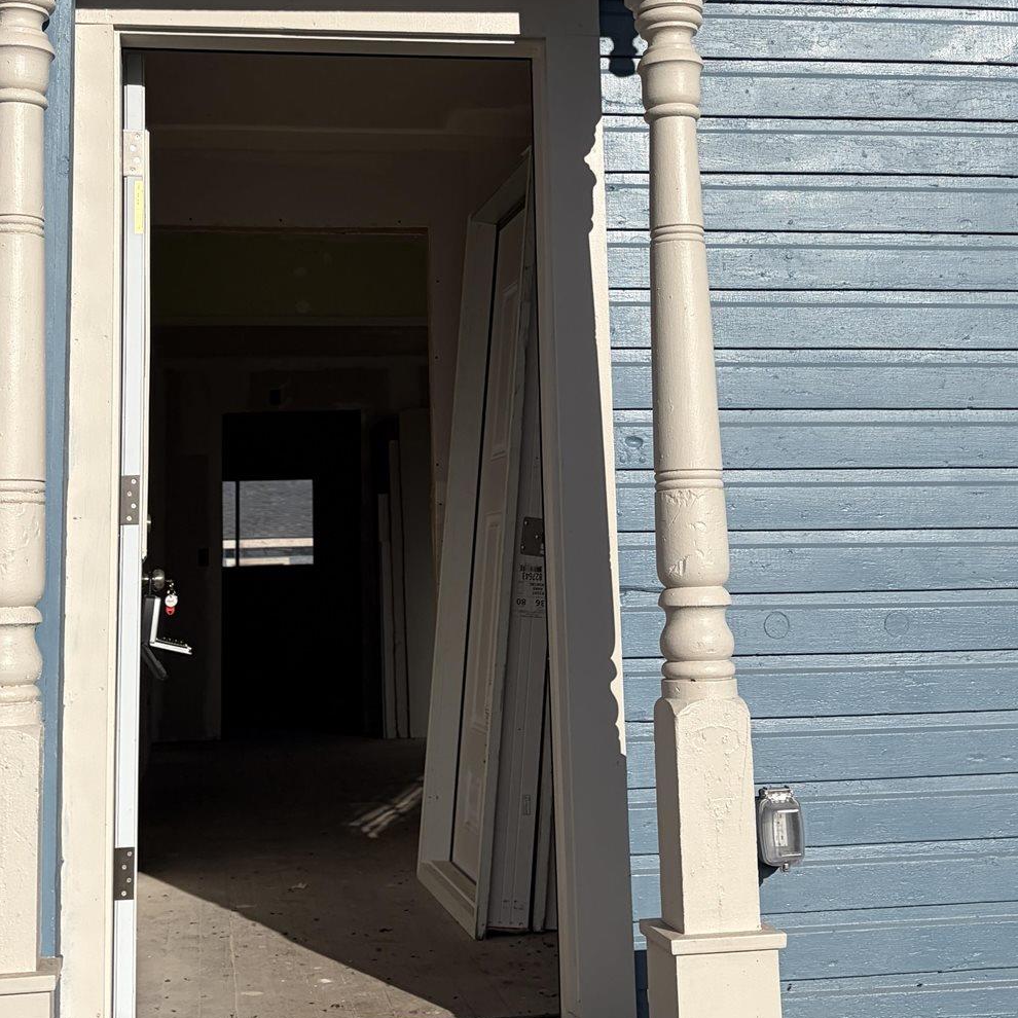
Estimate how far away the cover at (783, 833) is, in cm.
371.3
